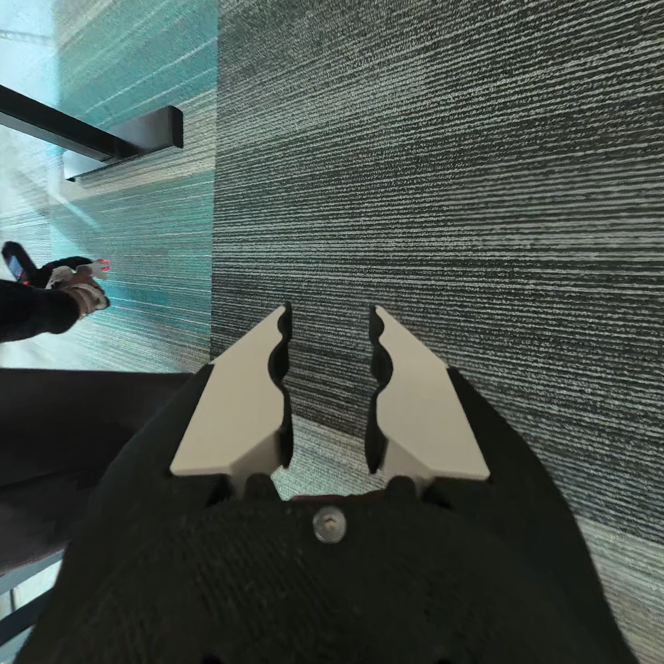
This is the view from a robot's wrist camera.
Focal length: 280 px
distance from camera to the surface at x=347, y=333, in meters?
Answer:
0.447 m.
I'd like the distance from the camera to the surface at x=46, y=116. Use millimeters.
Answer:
593 mm.
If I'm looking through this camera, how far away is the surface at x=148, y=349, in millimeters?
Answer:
753 mm.
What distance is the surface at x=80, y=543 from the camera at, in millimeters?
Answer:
51 mm.
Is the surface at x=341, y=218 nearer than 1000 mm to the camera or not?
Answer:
Yes.
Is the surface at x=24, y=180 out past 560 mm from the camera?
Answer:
Yes.
